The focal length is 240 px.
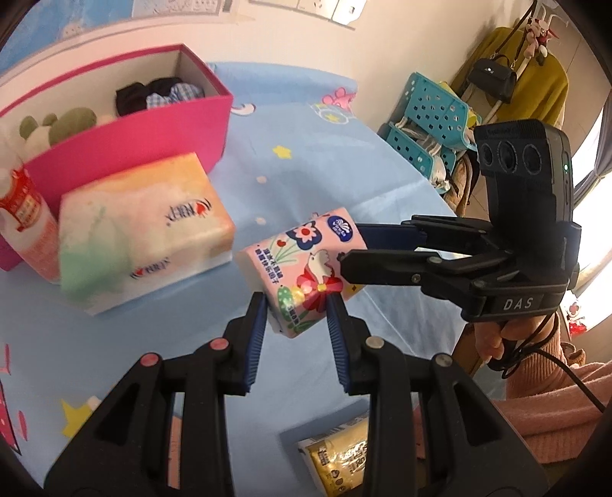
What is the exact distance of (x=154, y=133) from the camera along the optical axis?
142 millimetres

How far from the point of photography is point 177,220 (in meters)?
0.133

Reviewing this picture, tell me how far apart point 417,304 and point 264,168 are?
9.06 inches

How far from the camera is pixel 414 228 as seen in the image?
164 mm

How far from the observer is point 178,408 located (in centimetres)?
11.8

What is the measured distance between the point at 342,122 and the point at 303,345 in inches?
15.23

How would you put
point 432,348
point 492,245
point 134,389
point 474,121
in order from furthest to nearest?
point 474,121 → point 432,348 → point 492,245 → point 134,389

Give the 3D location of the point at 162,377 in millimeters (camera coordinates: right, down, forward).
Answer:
(-46, 46, 60)

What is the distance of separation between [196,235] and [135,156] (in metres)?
0.092

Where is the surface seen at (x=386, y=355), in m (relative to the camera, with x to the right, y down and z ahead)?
(0.031, 0.039, 0.071)

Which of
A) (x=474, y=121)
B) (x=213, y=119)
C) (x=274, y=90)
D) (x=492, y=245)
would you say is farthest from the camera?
(x=474, y=121)

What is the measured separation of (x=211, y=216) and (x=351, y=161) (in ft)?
0.802

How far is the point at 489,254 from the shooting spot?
109mm

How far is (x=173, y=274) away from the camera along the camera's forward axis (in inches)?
5.86

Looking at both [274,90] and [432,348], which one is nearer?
[432,348]

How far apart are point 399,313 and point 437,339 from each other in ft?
0.195

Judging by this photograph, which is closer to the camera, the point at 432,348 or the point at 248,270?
the point at 248,270

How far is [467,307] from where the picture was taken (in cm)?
8.4

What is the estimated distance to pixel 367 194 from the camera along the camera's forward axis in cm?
28.9

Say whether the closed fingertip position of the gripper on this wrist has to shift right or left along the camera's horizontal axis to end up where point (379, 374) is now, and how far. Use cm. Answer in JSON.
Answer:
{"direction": "right", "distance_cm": 2.6}

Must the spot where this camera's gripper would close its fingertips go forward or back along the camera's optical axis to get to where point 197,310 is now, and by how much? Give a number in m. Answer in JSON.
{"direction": "forward", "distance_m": 0.028}

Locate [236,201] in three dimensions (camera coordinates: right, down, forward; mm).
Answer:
(-61, -40, 229)

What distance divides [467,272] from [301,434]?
15.3cm

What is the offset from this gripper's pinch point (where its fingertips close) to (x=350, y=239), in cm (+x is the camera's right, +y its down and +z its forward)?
(3.4, -3.6, 1.6)

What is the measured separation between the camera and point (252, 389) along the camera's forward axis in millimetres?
139

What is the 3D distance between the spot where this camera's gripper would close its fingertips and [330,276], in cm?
2.4

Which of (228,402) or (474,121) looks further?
(474,121)
